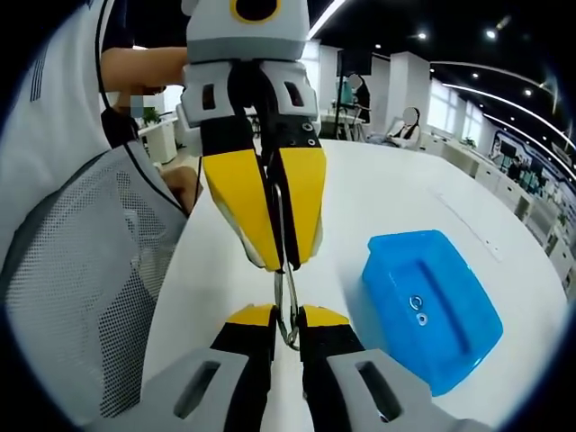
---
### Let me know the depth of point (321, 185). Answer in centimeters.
7.5 cm.

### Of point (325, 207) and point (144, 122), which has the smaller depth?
Pretty sure it's point (325, 207).

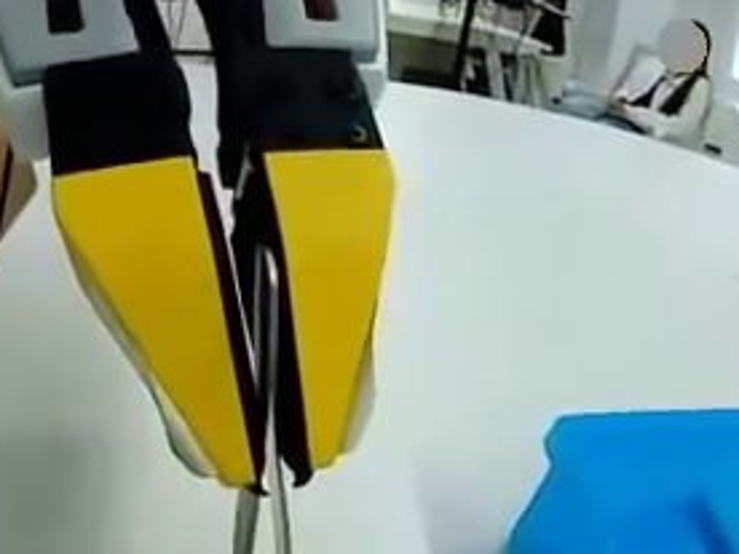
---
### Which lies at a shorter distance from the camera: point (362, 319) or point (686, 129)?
Point (362, 319) is in front.

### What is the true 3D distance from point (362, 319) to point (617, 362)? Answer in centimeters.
Somewhere around 25.0 cm.

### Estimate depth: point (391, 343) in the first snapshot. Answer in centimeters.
Around 13.0 cm.

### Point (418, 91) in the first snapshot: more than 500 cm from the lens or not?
no

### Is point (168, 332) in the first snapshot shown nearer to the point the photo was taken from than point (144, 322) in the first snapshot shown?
yes

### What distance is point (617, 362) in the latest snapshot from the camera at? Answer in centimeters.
Somewhere near 28.6 cm.

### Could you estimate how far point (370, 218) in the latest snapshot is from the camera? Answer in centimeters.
I'd say 8.5 cm.

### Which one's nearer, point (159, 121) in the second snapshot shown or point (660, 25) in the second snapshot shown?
Point (159, 121) in the second snapshot shown is closer.

